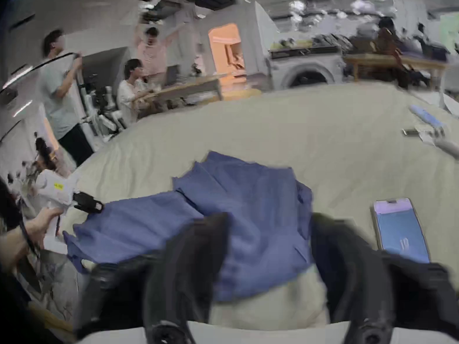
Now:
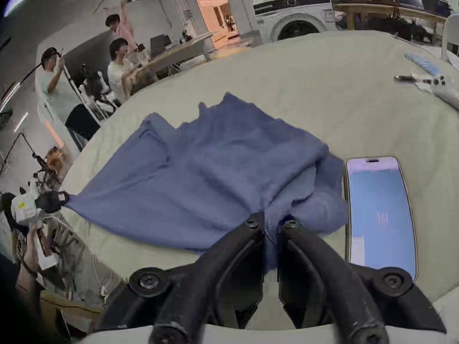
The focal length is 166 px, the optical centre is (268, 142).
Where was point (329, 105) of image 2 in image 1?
[351, 158]
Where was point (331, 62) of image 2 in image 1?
[345, 117]
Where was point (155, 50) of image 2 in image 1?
[169, 79]
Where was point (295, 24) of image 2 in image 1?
[305, 73]
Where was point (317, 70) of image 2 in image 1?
[335, 123]
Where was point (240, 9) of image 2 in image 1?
[250, 50]
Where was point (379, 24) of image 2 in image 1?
[381, 72]
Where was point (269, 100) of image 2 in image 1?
[297, 150]
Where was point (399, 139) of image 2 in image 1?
[408, 185]
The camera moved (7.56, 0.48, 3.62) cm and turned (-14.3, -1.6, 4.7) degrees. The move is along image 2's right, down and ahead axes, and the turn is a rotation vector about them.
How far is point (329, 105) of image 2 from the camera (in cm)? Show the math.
Same point in image 1: (351, 158)
Lens distortion: too large to triangulate
Depth by eye: about 28.5 cm
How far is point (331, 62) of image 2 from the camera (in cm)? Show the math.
Same point in image 1: (345, 117)
Lens distortion: too large to triangulate
Depth by eye: about 43.1 cm
